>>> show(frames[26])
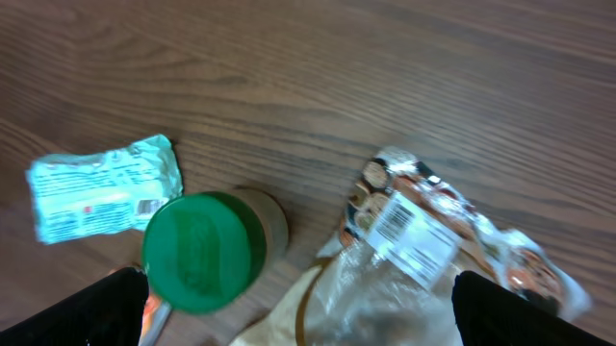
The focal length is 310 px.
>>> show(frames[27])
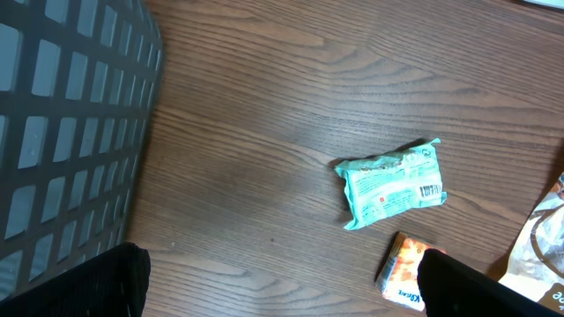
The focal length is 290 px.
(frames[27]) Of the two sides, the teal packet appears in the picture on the right.
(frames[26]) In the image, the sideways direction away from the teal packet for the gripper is right.
